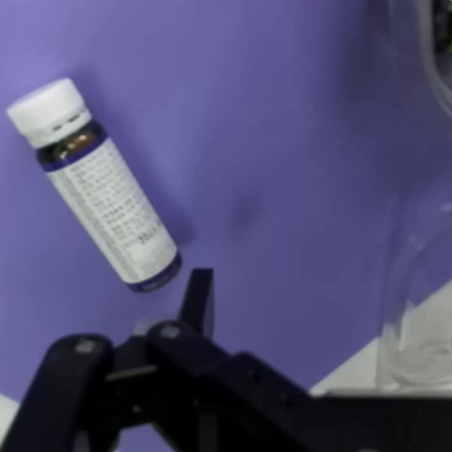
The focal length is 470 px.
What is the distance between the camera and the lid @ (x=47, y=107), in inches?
Around 5.7in.
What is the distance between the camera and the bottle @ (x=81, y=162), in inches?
Around 6.0in.
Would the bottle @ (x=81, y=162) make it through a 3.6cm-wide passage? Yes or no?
yes
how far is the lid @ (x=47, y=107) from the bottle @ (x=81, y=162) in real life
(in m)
Roughly 0.019m in a straight line.
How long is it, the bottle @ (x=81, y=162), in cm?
It measures roughly 8.0cm.
